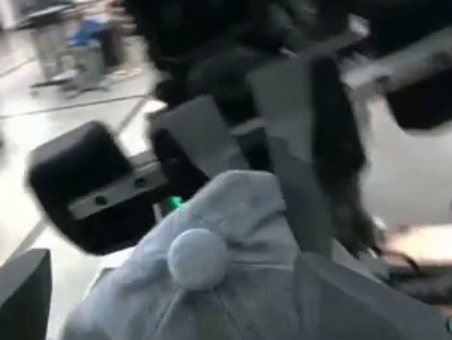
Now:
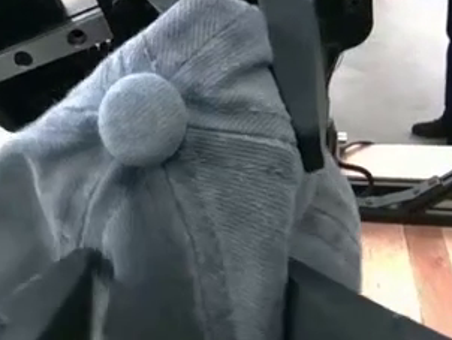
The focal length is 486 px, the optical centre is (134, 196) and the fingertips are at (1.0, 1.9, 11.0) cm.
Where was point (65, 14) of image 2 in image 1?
[131, 167]
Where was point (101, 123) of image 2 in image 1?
[169, 263]
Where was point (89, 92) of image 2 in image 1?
[158, 240]
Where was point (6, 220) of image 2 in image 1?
out of view
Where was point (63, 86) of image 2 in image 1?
[133, 224]
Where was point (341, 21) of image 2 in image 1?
[338, 159]
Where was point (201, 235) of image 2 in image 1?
[249, 334]
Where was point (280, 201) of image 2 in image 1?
[302, 306]
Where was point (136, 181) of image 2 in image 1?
[198, 301]
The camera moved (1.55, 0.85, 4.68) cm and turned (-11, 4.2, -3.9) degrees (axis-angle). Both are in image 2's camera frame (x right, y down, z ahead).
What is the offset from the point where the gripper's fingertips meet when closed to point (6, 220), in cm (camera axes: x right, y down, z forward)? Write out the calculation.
Same point in image 1: out of view, so can't triangulate
Estimated depth ≈ 10.8 cm
Right of the camera = (x - centre x) · depth / focal length = (6 - 134) · 10.8 / 486 = -2.8 cm
Down from the camera = (y - centre y) · depth / focal length = (220 - 196) · 10.8 / 486 = 0.5 cm
From the fingertips = (right, down, depth) - fingertips = (-2.8, 0.5, 10.8) - (1.0, 1.9, 11.0) = (-3.8, -1.4, -0.2) cm
Between the fingers? maybe
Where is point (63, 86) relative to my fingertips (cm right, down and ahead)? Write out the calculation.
Same point in image 1: (133, 224)
Lens distortion: small
Corrected for the turn = (133, 224) rotated by (11, -4.2, 3.9) degrees = (98, 129)
Shift in y = 129 - 86 = 43 px
Pixels from centre = 129 - 196 = -67 px
Depth = (focal length · move down - pixels from centre · move ahead) / shift = (486 · 0.85 - (-67) · 4.68) / 43 = (413.1 - (-313.56)) / 43 = 726.66 / 43 = 16.9 cm
Right of the camera = (x - centre x) · depth / focal length = (63 - 134) · 16.9 / 486 = -2.5 cm
Down from the camera = (y - centre y) · depth / focal length = (86 - 196) · 16.9 / 486 = -3.8 cm
From the fingertips = (right, down, depth) - fingertips = (-2.5, -3.8, 16.9) - (1.0, 1.9, 11.0) = (-3.5, -5.7, 5.9) cm
Between the fingers? no
